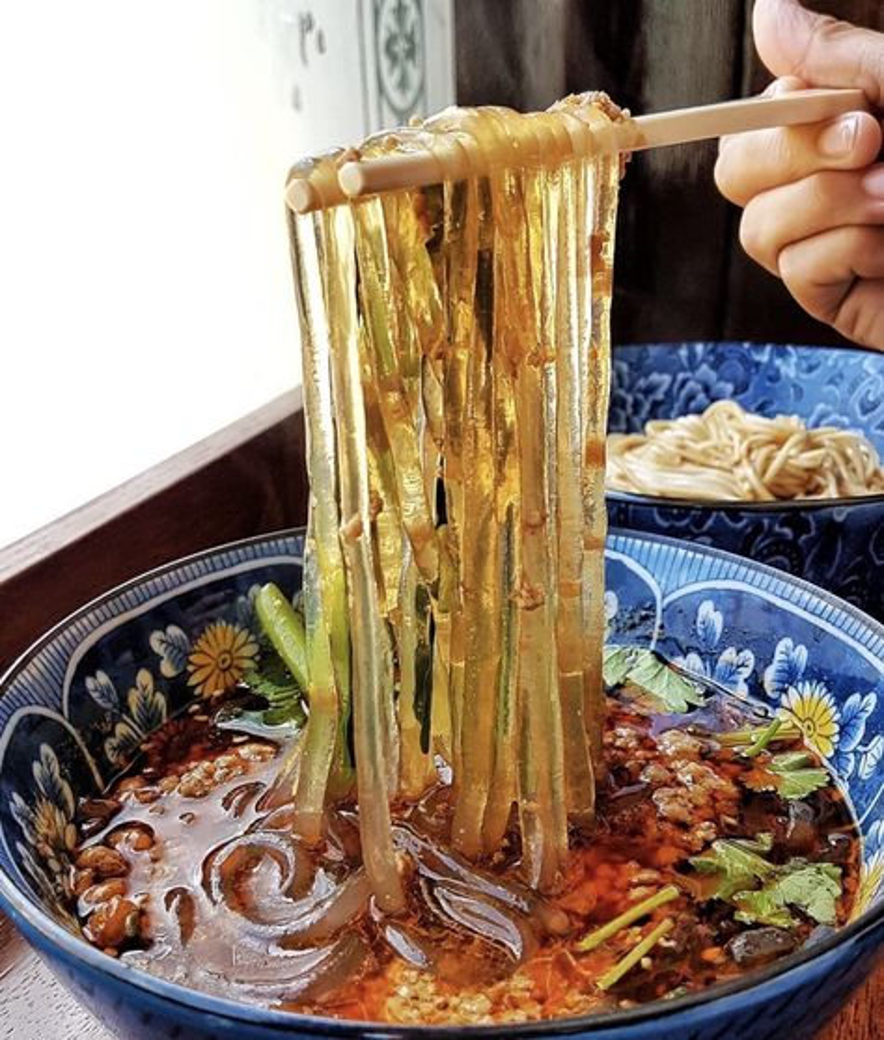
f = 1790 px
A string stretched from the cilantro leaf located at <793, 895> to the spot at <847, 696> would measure 61 mm.
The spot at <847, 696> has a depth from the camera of 429 mm.
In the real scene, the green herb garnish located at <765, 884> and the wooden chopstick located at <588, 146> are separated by 164 mm, point to point.
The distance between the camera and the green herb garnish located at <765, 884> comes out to 391 mm.
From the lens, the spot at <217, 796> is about 418 mm away.
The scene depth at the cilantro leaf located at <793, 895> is 387 mm.
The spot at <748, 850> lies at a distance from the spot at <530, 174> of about 157 mm.
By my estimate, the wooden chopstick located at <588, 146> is 383 mm from the camera.
